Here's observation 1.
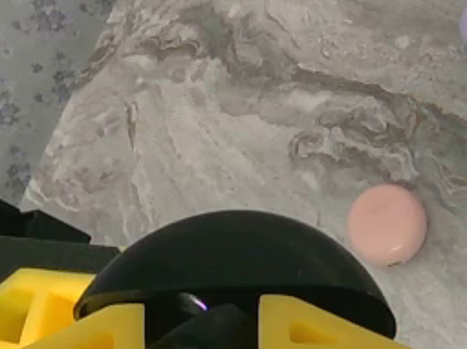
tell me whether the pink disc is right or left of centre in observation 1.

Right

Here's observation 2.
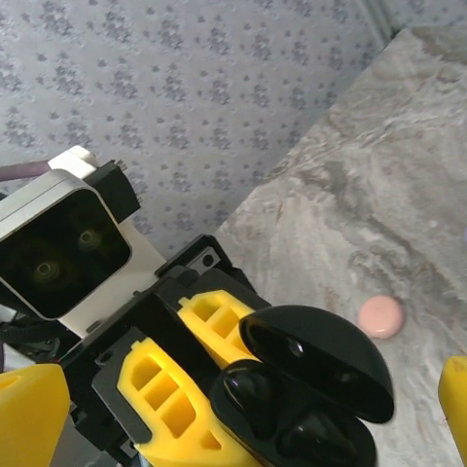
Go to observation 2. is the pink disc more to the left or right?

Right

